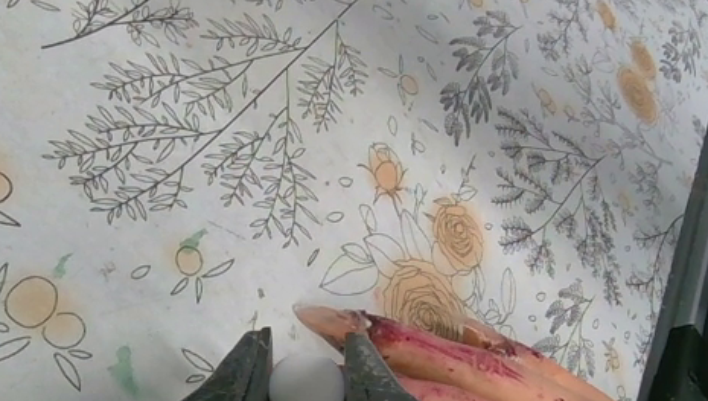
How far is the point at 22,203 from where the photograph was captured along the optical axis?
15.4 centimetres

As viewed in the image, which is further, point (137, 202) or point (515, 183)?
point (515, 183)

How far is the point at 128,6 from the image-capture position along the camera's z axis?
0.199 metres

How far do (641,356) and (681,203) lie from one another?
12.9 cm

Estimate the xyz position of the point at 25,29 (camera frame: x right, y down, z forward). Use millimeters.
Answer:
(-88, -45, 174)

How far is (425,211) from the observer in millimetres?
247

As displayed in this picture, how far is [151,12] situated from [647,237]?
27.2 cm

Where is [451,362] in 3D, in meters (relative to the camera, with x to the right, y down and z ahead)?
(0.028, 0.047, 0.190)

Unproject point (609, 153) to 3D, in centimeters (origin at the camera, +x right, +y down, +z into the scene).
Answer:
(13.6, -2.4, 36.1)

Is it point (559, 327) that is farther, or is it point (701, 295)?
point (701, 295)

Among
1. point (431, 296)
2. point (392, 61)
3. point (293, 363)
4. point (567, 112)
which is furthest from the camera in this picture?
point (567, 112)

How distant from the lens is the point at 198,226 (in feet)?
0.600

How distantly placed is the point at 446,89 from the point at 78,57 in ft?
0.516

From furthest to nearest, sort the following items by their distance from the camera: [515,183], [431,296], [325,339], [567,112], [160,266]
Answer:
[567,112] → [515,183] → [431,296] → [325,339] → [160,266]

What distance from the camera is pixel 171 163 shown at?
0.609 ft

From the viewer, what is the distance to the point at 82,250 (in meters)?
0.159

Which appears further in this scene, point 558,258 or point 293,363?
point 558,258

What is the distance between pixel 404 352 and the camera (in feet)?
0.622

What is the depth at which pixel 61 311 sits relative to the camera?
5.88 inches

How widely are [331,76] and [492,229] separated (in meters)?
0.089

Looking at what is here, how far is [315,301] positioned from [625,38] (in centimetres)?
32.7

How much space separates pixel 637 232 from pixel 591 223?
0.138ft

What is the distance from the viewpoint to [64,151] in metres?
0.167
